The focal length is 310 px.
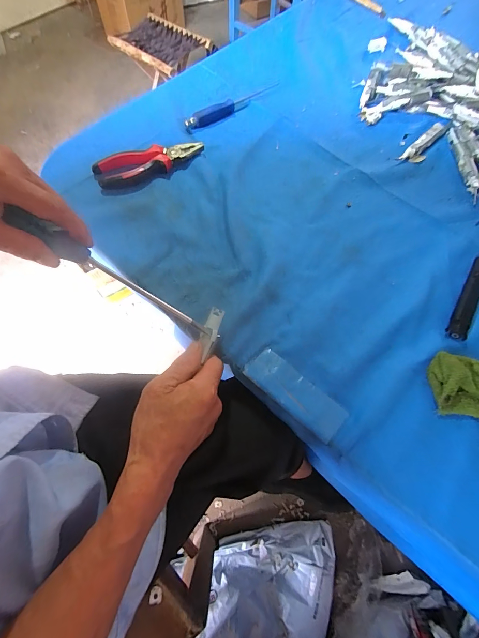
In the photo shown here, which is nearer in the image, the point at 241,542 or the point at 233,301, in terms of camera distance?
the point at 233,301

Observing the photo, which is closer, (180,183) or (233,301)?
(233,301)

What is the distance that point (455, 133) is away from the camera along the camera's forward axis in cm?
49.2

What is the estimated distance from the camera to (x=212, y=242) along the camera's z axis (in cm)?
40.4

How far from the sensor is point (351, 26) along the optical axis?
0.642m

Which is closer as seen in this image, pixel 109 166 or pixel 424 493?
pixel 424 493

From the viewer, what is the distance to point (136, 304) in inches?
41.21

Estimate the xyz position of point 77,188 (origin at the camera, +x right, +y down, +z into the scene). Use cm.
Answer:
(-23.3, -18.9, 44.3)

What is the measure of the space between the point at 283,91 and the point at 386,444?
580 mm

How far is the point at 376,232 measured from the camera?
1.394 ft

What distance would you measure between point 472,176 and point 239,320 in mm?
419

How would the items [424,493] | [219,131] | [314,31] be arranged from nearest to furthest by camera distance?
1. [424,493]
2. [219,131]
3. [314,31]

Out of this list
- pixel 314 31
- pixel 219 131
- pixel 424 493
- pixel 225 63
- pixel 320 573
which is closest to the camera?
pixel 424 493

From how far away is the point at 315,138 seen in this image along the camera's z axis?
491mm

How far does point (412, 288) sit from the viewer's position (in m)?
0.385

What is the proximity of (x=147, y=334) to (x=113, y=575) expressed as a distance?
857 mm

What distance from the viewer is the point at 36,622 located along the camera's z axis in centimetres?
22.2

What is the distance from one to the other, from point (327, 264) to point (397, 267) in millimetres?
91

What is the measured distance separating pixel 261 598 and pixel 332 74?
3.730ft

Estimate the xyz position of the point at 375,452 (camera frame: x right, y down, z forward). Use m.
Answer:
(0.136, 0.134, 0.308)

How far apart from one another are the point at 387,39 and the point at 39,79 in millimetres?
1771

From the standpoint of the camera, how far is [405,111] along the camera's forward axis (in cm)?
52.6

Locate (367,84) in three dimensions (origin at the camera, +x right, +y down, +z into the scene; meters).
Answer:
(0.226, -0.415, 0.541)
